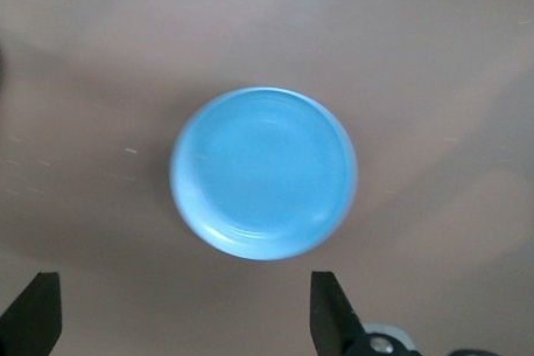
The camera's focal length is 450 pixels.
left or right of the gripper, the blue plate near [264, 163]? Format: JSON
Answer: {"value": "right"}
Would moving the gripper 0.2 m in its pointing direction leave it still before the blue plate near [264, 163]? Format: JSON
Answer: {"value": true}
